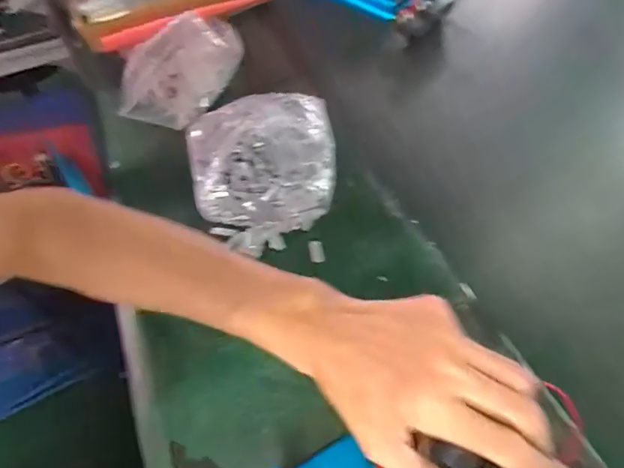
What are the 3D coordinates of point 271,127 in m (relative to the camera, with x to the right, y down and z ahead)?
(-0.048, -0.126, 0.508)

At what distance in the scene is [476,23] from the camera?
1.09 metres

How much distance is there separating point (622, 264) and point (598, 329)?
0.18 metres

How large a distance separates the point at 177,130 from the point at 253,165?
0.12 meters

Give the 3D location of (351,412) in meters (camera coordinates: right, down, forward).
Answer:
(0.023, 0.103, 0.248)

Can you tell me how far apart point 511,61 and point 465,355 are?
1.20 meters

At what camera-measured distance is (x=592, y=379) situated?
1157 mm

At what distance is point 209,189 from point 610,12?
1163mm

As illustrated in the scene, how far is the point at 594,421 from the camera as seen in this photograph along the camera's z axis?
113.3 cm

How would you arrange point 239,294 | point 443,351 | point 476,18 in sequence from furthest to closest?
point 476,18
point 239,294
point 443,351

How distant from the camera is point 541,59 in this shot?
1.19 metres

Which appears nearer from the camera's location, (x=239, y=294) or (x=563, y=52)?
(x=239, y=294)

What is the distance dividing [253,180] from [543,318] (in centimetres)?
103.6

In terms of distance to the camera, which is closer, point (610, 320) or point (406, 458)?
point (406, 458)

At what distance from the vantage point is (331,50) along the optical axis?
2.933 ft

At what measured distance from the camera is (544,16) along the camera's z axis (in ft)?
3.65

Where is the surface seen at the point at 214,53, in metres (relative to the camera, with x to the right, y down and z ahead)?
(-0.128, -0.236, 0.563)

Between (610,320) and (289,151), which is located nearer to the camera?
(289,151)

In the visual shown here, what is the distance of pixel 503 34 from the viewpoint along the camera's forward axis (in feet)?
3.71

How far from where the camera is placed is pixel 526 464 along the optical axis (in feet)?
0.68

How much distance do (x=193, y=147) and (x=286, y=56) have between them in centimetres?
46.4

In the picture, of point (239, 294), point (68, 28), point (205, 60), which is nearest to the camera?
point (239, 294)

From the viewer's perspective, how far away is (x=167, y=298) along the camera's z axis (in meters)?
0.29
